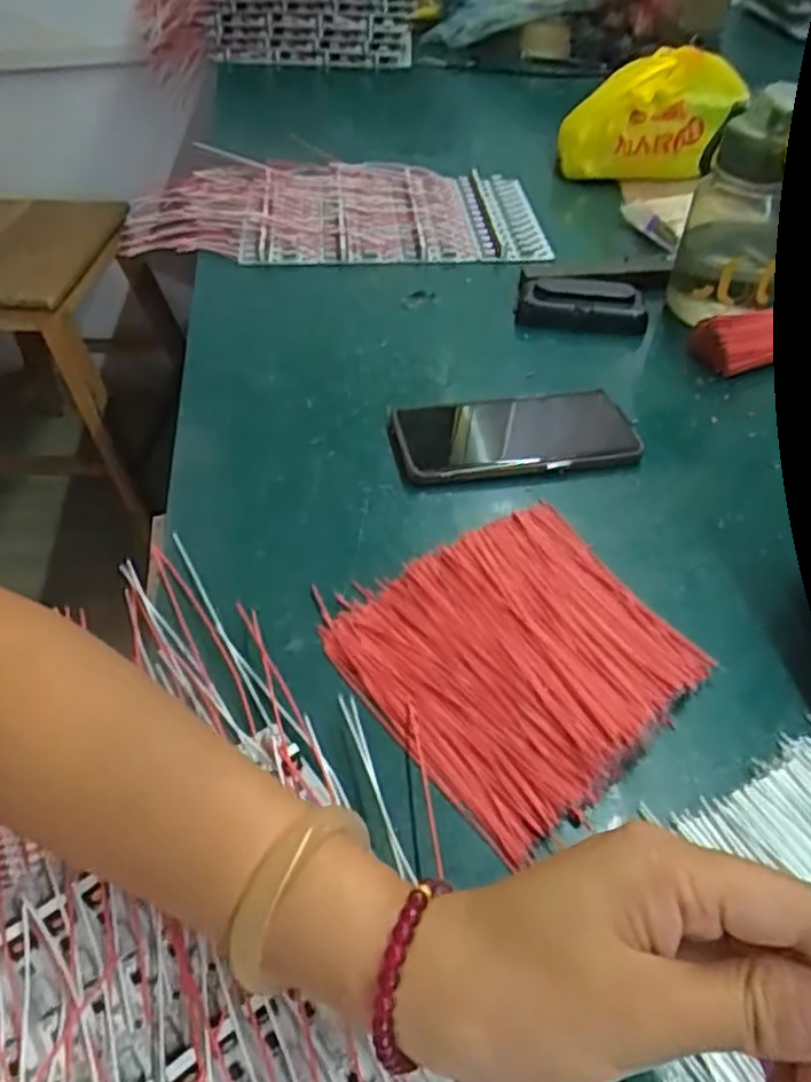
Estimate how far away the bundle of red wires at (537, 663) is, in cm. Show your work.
Opposite edges: (313, 594), (543, 841)
Real size across the line of sight ≈ 17.3 cm
Size in pixels = √((543 - 313)² + (841 - 594)²) = 338 px
Focal length ≈ 750 px
Distance from the camera = focal length × real size / size in pixels = 750 × 17.3 / 338 = 38.4 cm
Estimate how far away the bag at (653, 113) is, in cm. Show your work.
Opposite edges: (580, 102), (746, 102)
Real size across the line of sight ≈ 17.4 cm
Size in pixels = 746 - 580 = 166 px
Distance from the camera = focal length × real size / size in pixels = 750 × 17.4 / 166 = 78.6 cm
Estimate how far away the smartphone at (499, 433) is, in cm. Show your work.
Opposite edges: (393, 452), (634, 426)
Real size across the line of sight ≈ 16.7 cm
Size in pixels = √((634 - 393)² + (452 - 426)²) = 242 px
Distance from the camera = focal length × real size / size in pixels = 750 × 16.7 / 242 = 51.8 cm
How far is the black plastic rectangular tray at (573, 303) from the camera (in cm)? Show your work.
Opposite edges: (516, 302), (648, 313)
Real size across the line of sight ≈ 11.0 cm
Size in pixels = √((648 - 516)² + (313 - 302)²) = 132 px
Distance from the camera = focal length × real size / size in pixels = 750 × 11.0 / 132 = 62.5 cm
